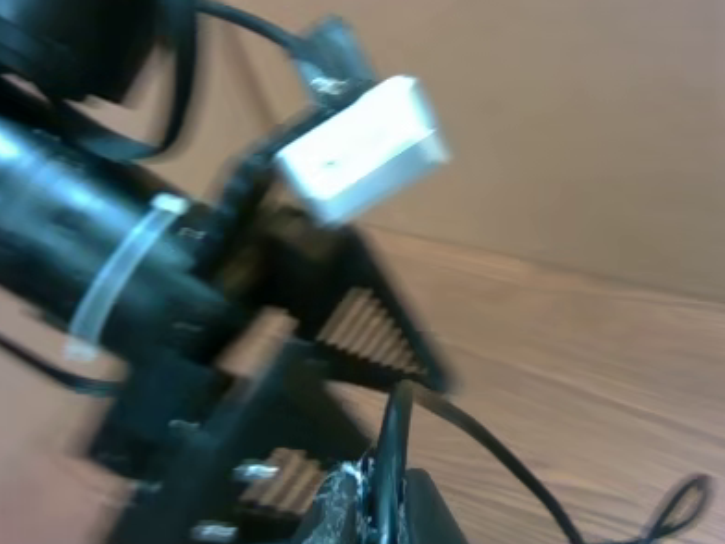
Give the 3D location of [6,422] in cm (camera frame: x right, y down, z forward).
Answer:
(-49.7, 21.1, 86.2)

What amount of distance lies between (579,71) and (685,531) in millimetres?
421

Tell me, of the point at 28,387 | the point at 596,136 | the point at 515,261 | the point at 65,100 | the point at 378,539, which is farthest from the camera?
the point at 28,387

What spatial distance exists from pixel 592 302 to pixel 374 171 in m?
0.599

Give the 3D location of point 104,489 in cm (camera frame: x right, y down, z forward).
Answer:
(-32.6, 27.5, 77.4)

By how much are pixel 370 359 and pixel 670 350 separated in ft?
1.595

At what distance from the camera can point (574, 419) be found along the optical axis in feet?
1.932

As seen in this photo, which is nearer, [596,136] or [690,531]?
[690,531]

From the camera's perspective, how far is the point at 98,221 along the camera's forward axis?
0.174 meters

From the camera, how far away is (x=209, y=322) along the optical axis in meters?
0.164

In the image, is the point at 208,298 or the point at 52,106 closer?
the point at 208,298

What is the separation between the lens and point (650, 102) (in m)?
0.539

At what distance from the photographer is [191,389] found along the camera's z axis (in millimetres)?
160

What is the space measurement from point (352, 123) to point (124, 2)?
3.00 inches

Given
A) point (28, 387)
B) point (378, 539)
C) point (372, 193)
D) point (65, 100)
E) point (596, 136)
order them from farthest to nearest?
point (28, 387), point (596, 136), point (65, 100), point (372, 193), point (378, 539)

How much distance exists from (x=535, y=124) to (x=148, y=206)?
0.544 meters

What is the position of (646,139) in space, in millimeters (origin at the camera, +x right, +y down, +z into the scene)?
(276, -128, 567)

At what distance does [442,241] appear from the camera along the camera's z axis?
895 millimetres

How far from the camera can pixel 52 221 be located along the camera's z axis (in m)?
0.173

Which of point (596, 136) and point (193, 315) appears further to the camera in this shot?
point (596, 136)

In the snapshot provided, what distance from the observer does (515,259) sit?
2.629ft

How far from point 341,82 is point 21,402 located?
2.900 feet

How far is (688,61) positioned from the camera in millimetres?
493
